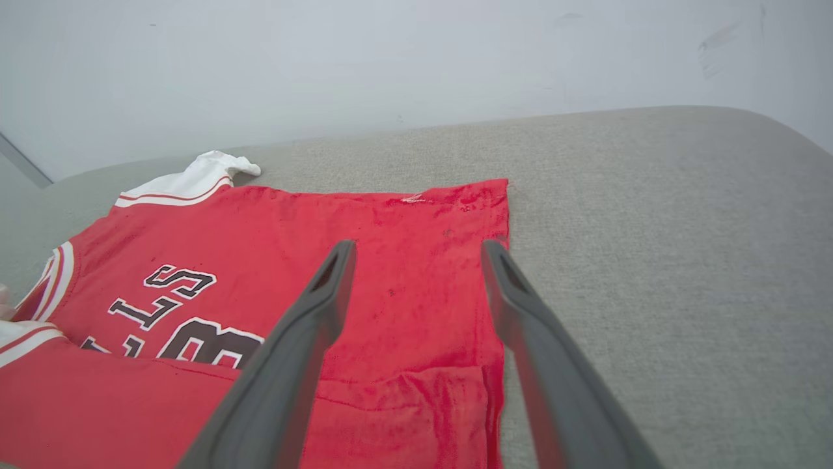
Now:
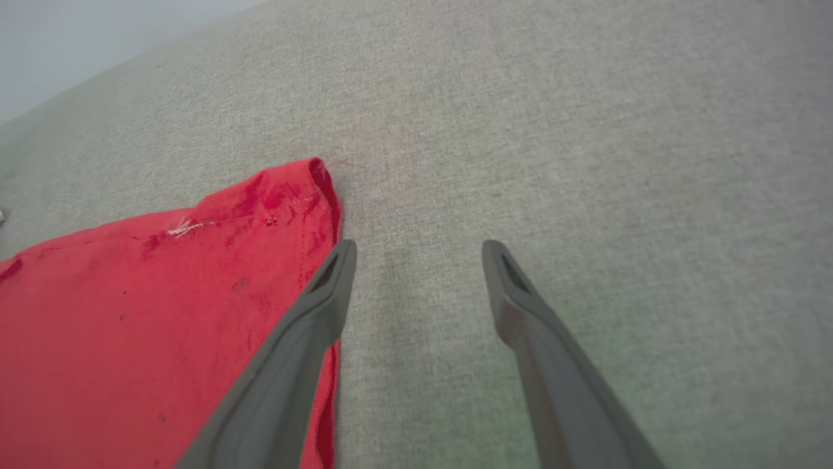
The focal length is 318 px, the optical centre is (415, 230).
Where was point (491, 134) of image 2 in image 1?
[575, 256]
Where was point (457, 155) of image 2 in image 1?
[551, 265]
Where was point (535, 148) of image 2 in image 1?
[608, 271]
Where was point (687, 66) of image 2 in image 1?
[713, 239]
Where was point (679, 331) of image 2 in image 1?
[712, 412]
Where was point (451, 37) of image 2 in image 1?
[546, 188]
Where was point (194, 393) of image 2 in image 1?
[340, 391]
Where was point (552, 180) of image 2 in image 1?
[620, 295]
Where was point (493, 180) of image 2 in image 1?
[578, 286]
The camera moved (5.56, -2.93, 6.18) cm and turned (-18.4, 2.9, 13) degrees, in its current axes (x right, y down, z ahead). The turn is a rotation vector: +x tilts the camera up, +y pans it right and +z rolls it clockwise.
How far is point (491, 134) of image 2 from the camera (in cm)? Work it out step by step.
In image 1: (575, 256)
Lens distortion: small
Corrected for the turn = (575, 256) rotated by (18.4, -2.9, -13) degrees = (552, 118)
Shift in x = 552 − 491 = 61 px
Pixels from centre = 552 − 415 = 137 px
Depth = (focal length × move right − pixels from centre × move ahead) / shift = (318 × 5.56 − 137 × 6.18) / 61 = (1768.08 − 846.66) / 61 = 921.42 / 61 = 15.1 cm
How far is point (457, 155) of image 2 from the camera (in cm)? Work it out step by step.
In image 1: (551, 265)
Lens distortion: small
Corrected for the turn = (551, 265) rotated by (18.4, -2.9, -13) degrees = (529, 132)
Shift in x = 529 − 457 = 72 px
Pixels from centre = 529 − 415 = 114 px
Depth = (focal length × move right − pixels from centre × move ahead) / shift = (318 × 5.56 − 114 × 6.18) / 72 = (1768.08 − 704.52) / 72 = 1063.56 / 72 = 14.8 cm
